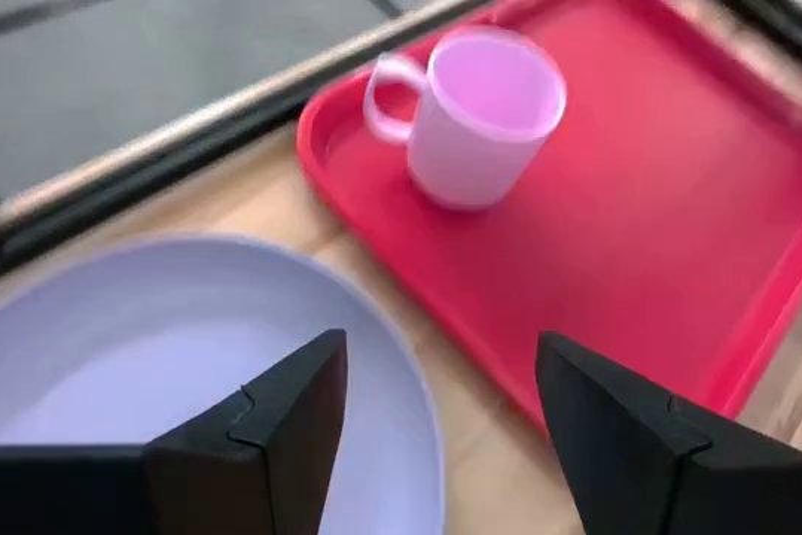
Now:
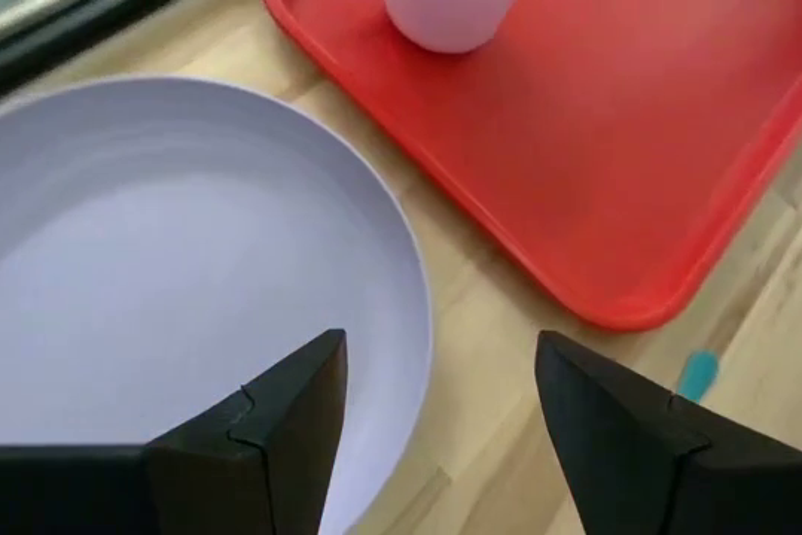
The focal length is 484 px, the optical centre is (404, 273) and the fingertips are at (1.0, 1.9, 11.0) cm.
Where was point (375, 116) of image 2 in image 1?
[391, 265]
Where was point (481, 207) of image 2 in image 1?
[488, 351]
